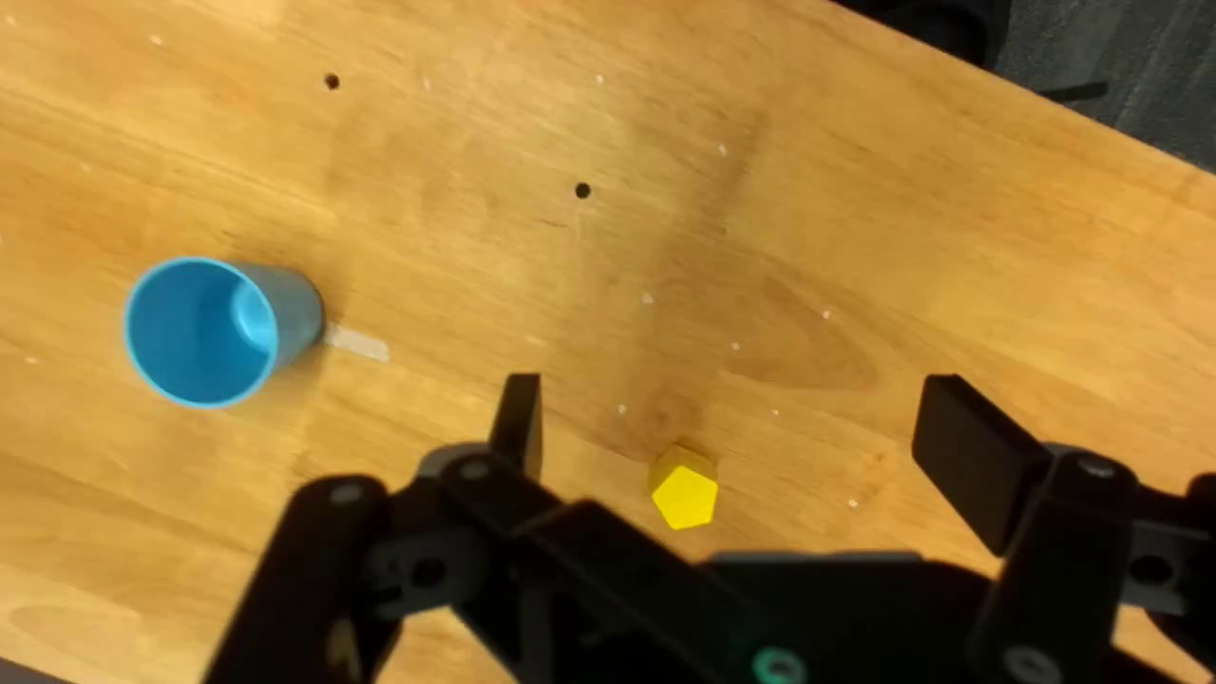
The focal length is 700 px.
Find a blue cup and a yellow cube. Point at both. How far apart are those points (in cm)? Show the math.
Blue cup: at (295, 309), depth ≈ 38.9 cm
Yellow cube: at (685, 497), depth ≈ 41.2 cm
Gap across the image ≈ 24.6 cm
Depth gap = 41.2 − 38.9 = 2.3 cm
Distance = √(gap across the image² + depth gap²) = √(24.6² + 2.3²) = 24.7 cm
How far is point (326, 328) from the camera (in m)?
0.437
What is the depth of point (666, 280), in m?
0.427
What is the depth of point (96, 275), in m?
0.436
